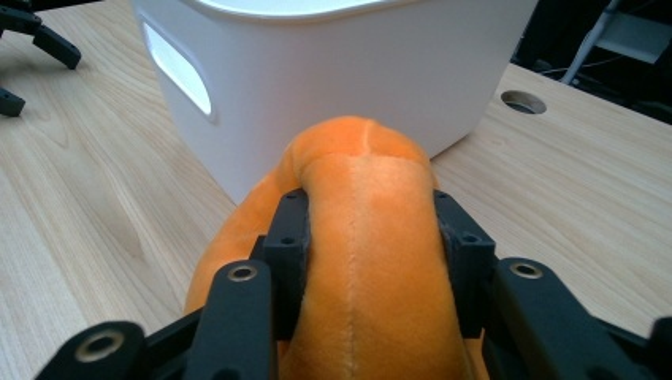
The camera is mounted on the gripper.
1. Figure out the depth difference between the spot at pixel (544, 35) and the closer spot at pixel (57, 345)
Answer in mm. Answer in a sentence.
Measured from the camera, the spot at pixel (544, 35) sits behind the spot at pixel (57, 345) by 1571mm.
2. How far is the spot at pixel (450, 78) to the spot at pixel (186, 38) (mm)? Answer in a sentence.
The vector from the spot at pixel (450, 78) to the spot at pixel (186, 38) has a length of 152mm.
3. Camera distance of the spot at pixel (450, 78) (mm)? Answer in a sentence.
Along the camera's viewing axis, the spot at pixel (450, 78) is 215mm out.
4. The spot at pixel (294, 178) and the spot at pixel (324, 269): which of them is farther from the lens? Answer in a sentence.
Between the spot at pixel (324, 269) and the spot at pixel (294, 178), the one that lies farther from the camera is the spot at pixel (294, 178).
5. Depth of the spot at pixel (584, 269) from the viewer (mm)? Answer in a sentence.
Seen from the camera, the spot at pixel (584, 269) lies at a depth of 234mm.
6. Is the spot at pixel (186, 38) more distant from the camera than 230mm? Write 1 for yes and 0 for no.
0
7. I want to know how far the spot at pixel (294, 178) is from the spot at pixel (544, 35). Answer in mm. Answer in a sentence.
The vector from the spot at pixel (294, 178) to the spot at pixel (544, 35) has a length of 2109mm.
